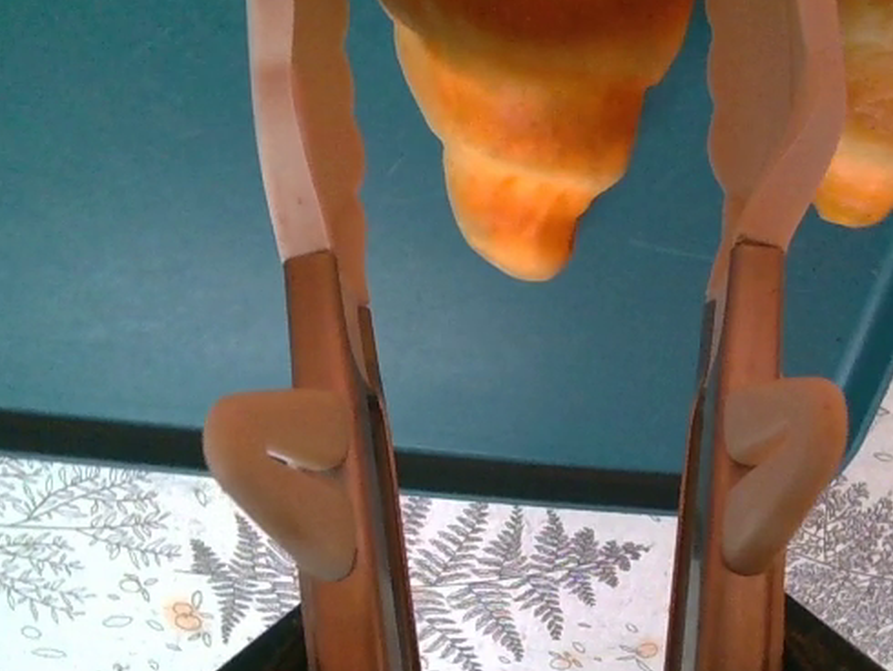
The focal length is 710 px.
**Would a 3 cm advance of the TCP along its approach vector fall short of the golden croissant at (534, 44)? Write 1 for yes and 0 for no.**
1

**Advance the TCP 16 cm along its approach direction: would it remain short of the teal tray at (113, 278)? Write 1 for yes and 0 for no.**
0

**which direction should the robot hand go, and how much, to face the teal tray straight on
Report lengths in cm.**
left: 11.3; up: 1.2

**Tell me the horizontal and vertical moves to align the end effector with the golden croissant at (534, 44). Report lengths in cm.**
left: 0.1; up: 6.9

